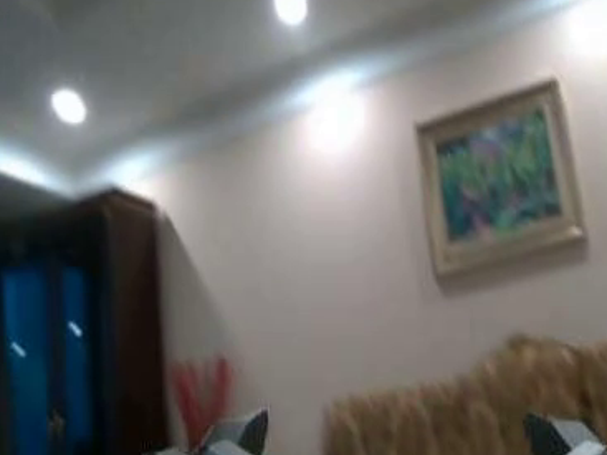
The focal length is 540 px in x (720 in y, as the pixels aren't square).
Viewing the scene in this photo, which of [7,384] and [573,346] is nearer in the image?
[573,346]

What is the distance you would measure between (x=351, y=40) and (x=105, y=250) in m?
1.762

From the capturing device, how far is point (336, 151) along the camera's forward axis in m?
3.295

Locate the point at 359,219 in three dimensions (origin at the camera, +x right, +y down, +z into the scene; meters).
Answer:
(0.341, -0.036, 3.169)

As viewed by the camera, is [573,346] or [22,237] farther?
[22,237]

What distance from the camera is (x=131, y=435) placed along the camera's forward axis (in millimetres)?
3249

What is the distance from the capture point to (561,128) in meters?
2.719

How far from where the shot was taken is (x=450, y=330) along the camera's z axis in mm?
2846

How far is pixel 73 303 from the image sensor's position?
3441mm

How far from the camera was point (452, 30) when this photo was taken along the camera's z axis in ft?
10.053

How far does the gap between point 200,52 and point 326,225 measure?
1.065 metres

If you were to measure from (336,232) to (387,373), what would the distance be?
69.8cm

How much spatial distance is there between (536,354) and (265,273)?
166.4 centimetres

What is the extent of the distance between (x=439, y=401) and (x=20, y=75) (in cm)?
269.2

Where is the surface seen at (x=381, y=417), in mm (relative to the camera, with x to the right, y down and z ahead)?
(392, 712, 2635)

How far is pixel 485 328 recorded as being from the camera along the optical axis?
276.6 cm

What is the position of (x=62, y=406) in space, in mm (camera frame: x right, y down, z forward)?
(-1426, 804, 3369)

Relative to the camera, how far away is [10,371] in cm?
360.2

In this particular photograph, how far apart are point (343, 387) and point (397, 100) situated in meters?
1.304

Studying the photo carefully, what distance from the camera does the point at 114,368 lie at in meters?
3.237
